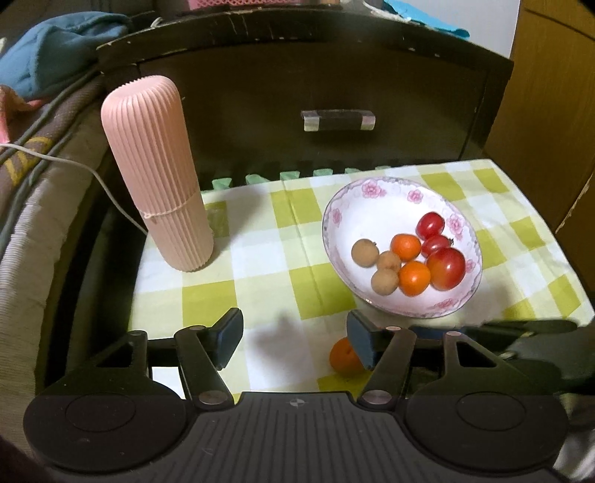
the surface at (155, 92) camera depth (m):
0.136
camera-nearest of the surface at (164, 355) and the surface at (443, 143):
surface at (164, 355)
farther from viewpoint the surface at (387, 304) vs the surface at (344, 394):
surface at (387, 304)
